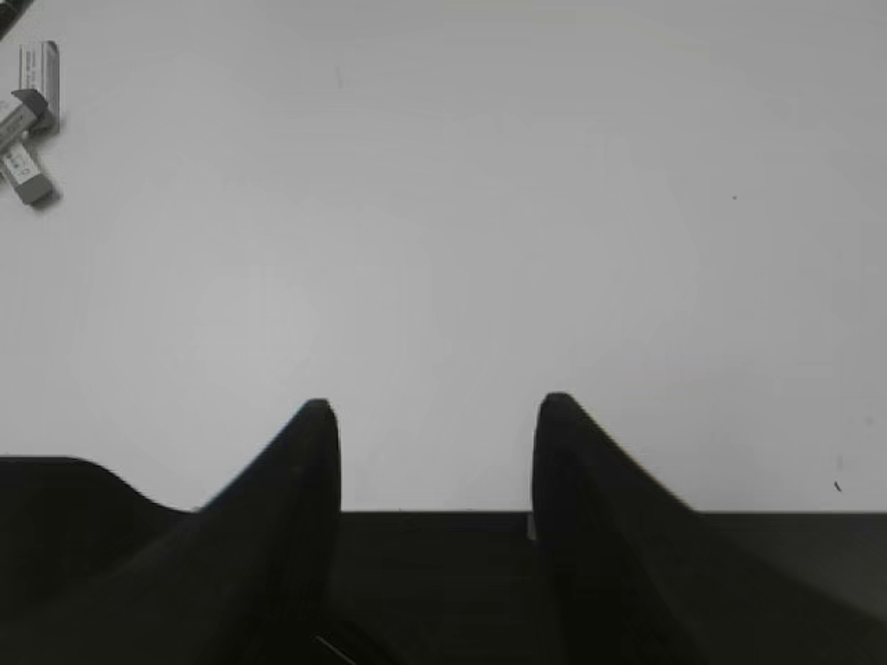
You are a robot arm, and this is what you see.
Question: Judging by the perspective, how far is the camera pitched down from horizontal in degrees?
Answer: 73

